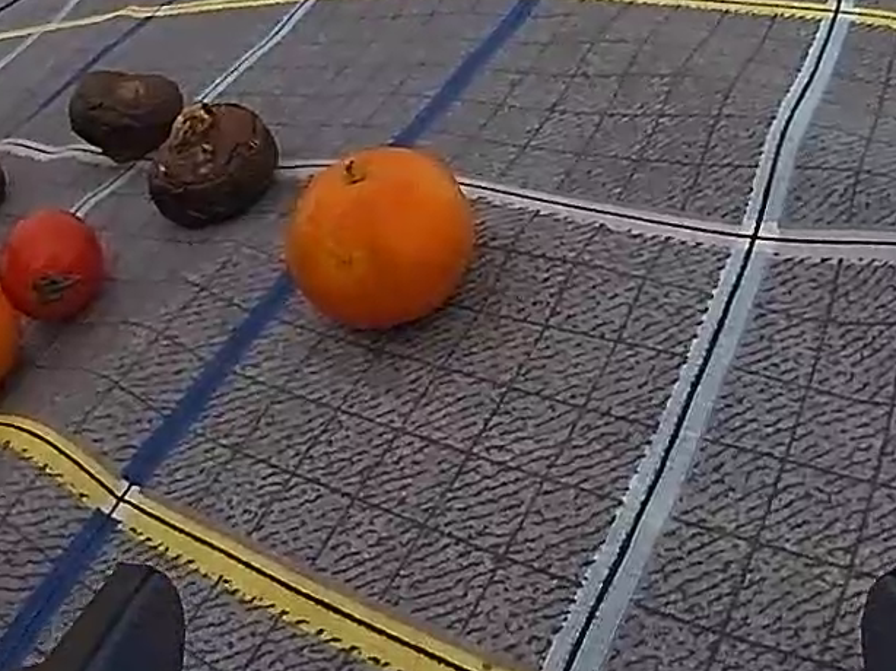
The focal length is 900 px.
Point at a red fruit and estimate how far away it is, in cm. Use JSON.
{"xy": [54, 258], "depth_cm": 21.4}
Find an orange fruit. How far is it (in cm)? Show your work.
Location: (378, 238)
Edge pixels: (295, 281), (464, 197)
Apparent size = sqrt((464 - 295)^2 + (281 - 197)^2) = 189 px
Physical size ≈ 3.9 cm
Distance from the camera = focal length * physical size / apparent size = 900 * 3.9 / 189 = 18.6 cm
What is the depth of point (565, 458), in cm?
16.0
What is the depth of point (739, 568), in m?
0.137
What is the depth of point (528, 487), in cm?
15.7
